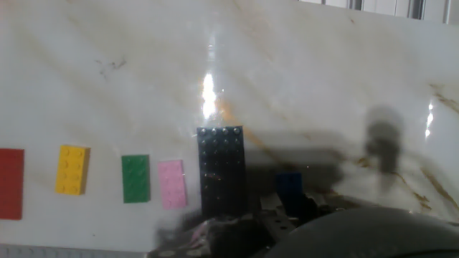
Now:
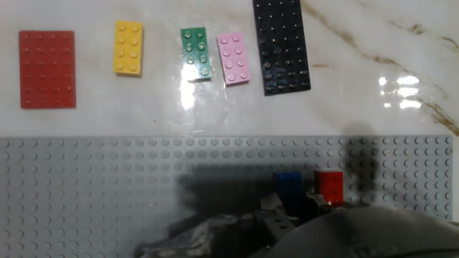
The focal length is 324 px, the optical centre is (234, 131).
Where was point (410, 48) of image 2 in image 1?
[352, 178]
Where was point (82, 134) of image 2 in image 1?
[26, 243]
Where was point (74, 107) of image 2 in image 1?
[20, 218]
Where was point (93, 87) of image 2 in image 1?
[39, 201]
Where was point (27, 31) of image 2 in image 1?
out of view
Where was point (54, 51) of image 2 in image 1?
[5, 168]
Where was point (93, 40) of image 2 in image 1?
[42, 157]
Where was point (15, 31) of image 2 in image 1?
out of view
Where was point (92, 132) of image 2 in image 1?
[35, 242]
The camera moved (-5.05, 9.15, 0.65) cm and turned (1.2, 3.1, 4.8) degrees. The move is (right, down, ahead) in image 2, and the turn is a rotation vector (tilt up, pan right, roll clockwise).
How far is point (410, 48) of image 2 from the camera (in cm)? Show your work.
In image 1: (352, 178)
Lens distortion: small
Without the rotation = (352, 178) rotated by (-1.2, -3.1, -4.8) degrees = (337, 175)
Shift in y = 175 - 48 = 127 px
Pixels from centre = 175 - 131 = 44 px
Depth = (focal length * move down - pixels from centre * move ahead) / shift = (324 * 9.15 - 44 * 0.65) / 127 = (2964.6 - 28.6) / 127 = 2936 / 127 = 23.1 cm
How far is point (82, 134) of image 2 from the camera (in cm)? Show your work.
In image 1: (26, 243)
Lens distortion: small
Without the rotation = (26, 243) rotated by (-1.2, -3.1, -4.8) degrees = (10, 274)
Shift in y = 274 - 134 = 140 px
Pixels from centre = 274 - 131 = 143 px
Depth = (focal length * move down - pixels from centre * move ahead) / shift = (324 * 9.15 - 143 * 0.65) / 140 = (2964.6 - 92.95) / 140 = 2871.65 / 140 = 20.5 cm
